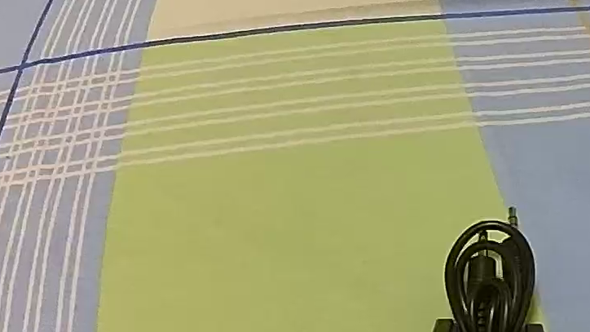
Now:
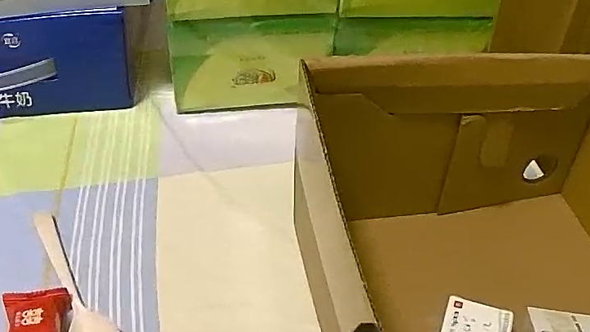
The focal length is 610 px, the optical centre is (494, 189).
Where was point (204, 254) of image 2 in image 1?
out of view
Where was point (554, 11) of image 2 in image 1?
out of view
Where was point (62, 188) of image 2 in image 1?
out of view
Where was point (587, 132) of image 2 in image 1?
out of view
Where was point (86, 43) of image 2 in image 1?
out of view
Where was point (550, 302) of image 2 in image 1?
out of view
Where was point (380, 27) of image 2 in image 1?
out of view
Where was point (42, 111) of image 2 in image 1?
out of view
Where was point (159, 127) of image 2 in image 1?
out of view
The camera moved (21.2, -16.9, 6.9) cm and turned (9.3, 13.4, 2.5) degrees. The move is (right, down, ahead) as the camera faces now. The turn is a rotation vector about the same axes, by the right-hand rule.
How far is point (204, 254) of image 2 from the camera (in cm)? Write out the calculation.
Match in image 1: out of view, so can't triangulate
Depth ≈ 35.8 cm
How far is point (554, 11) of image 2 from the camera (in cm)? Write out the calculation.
Match in image 1: out of view, so can't triangulate
Depth ≈ 84.5 cm
